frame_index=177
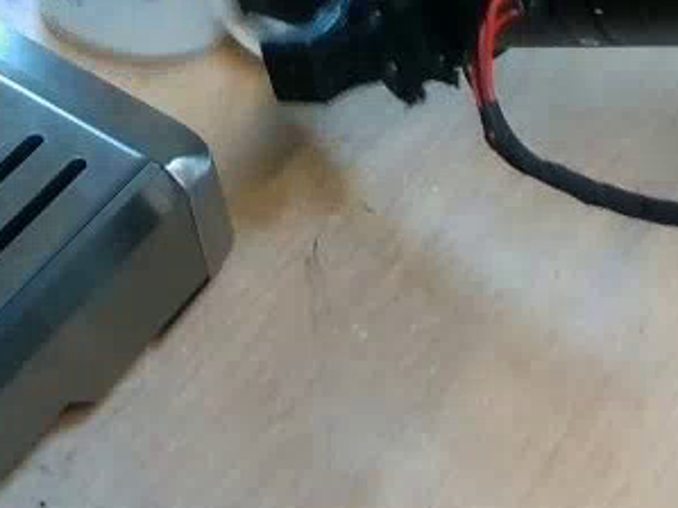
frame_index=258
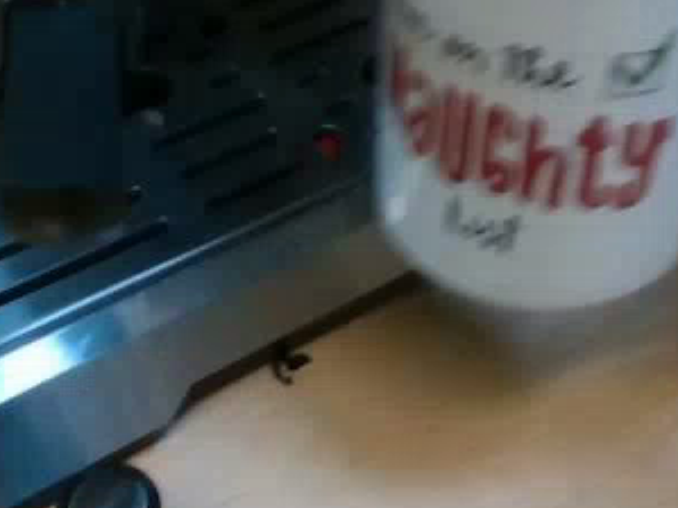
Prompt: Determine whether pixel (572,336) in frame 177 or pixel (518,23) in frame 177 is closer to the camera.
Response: pixel (518,23) in frame 177

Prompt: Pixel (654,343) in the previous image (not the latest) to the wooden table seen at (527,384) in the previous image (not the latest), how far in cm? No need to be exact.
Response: 5

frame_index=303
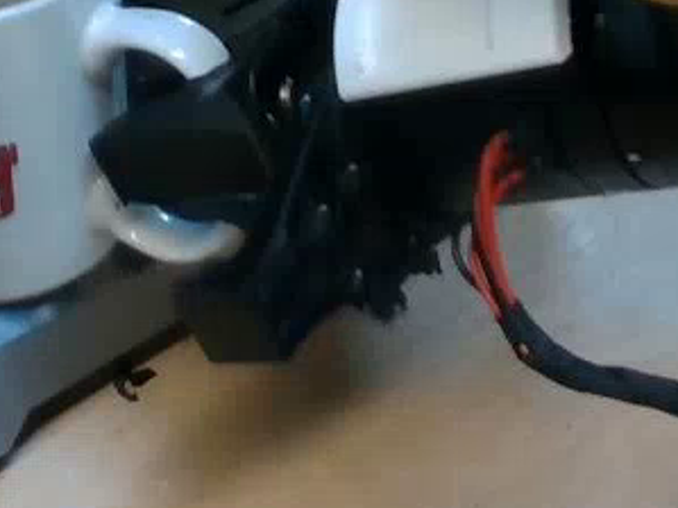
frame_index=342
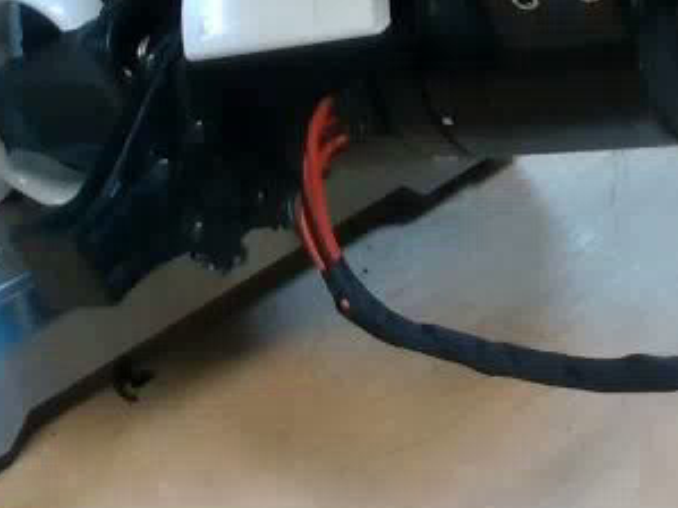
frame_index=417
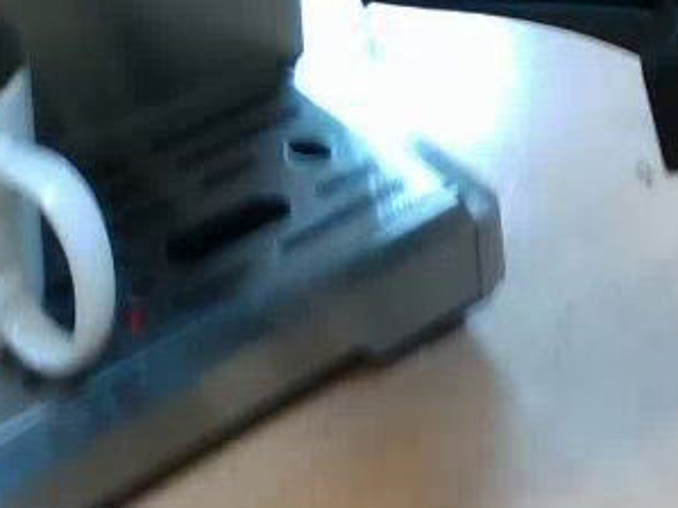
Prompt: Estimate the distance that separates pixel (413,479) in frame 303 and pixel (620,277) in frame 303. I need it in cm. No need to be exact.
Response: 12

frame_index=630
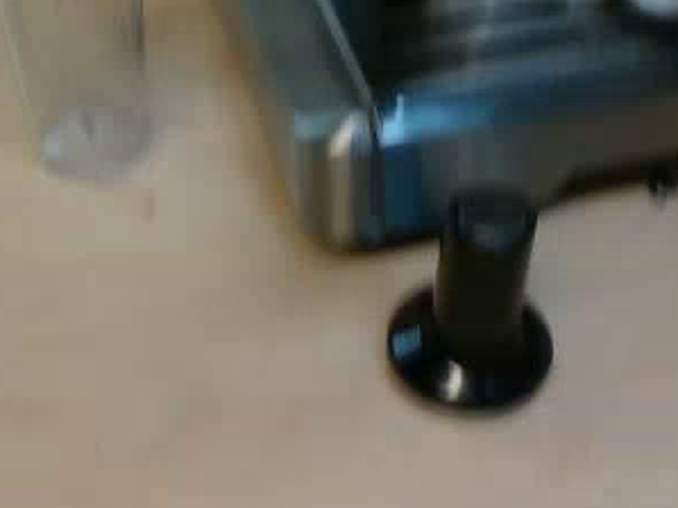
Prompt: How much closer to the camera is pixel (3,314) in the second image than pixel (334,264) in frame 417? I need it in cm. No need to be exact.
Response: 13

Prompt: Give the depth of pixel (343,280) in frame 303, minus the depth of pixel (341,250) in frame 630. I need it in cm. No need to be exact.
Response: -17

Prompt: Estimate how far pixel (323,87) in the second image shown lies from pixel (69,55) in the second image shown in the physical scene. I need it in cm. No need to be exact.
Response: 21

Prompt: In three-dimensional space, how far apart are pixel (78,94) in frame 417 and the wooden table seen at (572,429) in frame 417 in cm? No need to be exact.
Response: 23

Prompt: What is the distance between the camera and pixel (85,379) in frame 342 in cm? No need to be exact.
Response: 43

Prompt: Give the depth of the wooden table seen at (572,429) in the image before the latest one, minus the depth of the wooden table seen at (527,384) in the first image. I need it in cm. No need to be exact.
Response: 9

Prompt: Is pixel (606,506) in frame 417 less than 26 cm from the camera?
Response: No

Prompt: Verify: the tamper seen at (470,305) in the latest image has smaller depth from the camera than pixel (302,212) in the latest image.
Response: Yes

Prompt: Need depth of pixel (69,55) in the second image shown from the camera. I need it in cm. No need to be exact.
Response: 23

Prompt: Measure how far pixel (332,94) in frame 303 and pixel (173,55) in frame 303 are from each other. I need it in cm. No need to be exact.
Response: 6

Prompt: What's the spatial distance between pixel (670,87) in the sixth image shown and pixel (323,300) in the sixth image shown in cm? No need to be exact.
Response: 13

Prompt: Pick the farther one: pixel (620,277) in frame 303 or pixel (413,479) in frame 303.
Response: pixel (620,277) in frame 303

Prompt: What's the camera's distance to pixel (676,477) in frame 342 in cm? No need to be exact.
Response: 43

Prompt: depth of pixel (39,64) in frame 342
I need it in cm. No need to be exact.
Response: 33

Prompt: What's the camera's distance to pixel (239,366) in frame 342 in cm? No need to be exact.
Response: 44

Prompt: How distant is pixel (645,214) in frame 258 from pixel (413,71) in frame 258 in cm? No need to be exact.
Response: 6

